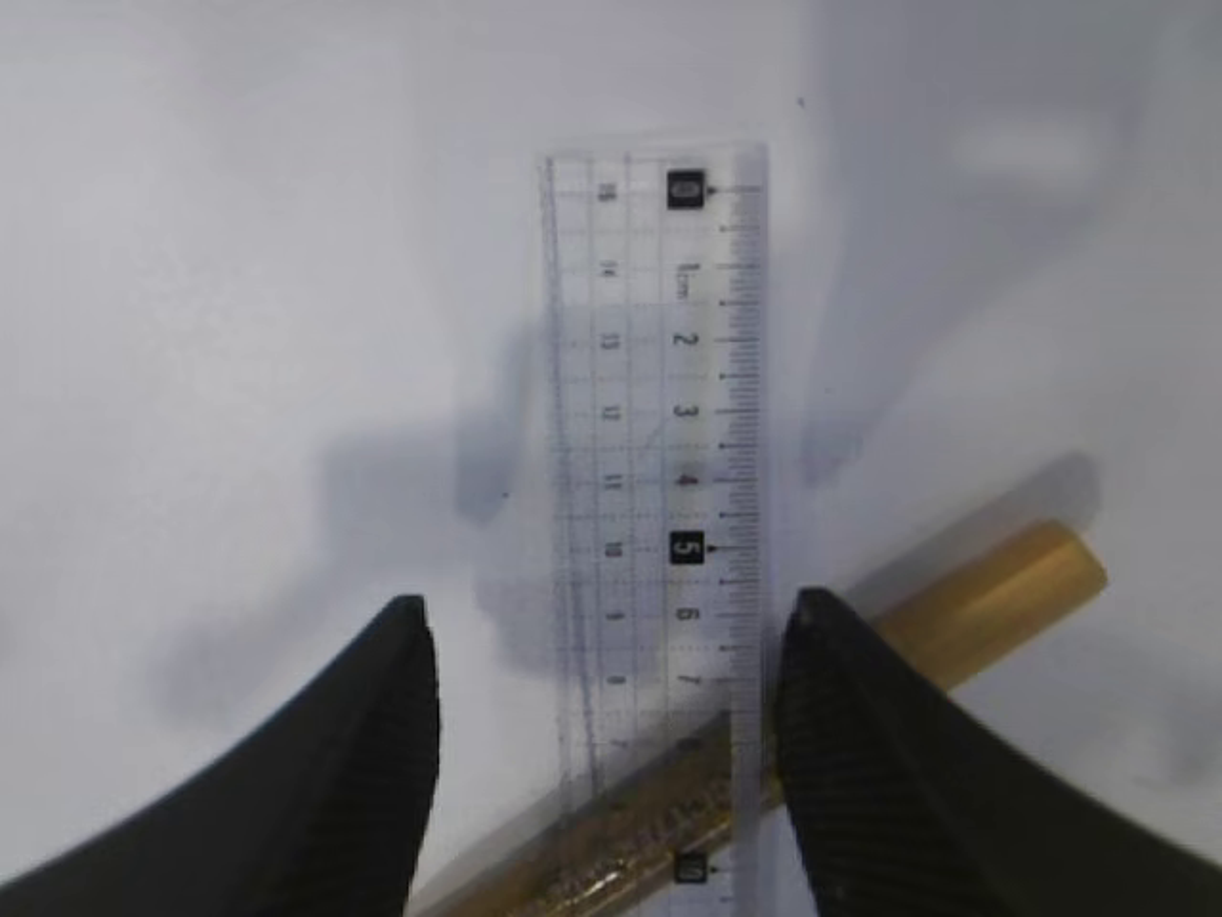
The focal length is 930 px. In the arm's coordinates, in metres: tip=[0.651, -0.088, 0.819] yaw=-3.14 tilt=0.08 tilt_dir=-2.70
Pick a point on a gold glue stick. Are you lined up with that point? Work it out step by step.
Gold glue stick: at (995, 600)
Where the gripper would land: (593, 542)
Error right in the image ~ 0.059 m
Error up in the image ~ -0.007 m
Image right, in the arm's axes = (cos(yaw), sin(yaw)) = (cos(-3.14), sin(-3.14)) = (-1.000, -0.002)
Image up, in the arm's axes = (-sin(yaw), cos(yaw)) = (0.002, -1.000)
Move = error right * image right + error up * image up = 0.059 * (-1.000, -0.002) + (-0.007) * (0.002, -1.000) = (-0.059, 0.007) m
Goal = tip + move = (0.651, -0.088) + (-0.059, 0.007) = (0.592, -0.081) m
Distance to move = sqrt((-0.059)**2 + 0.007**2) = 0.059 m
Lined up (within 0.02 m)? 0.059 >= 0.02, so no
